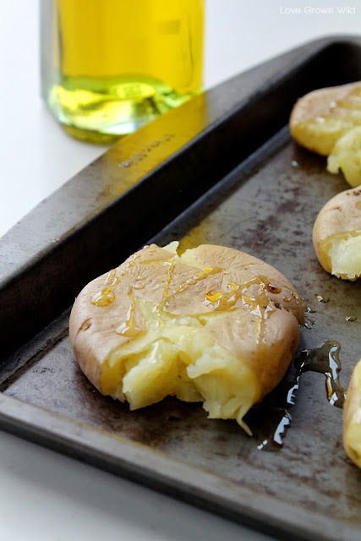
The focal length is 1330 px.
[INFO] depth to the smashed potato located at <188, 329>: 16in
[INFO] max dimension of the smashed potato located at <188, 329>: 3in
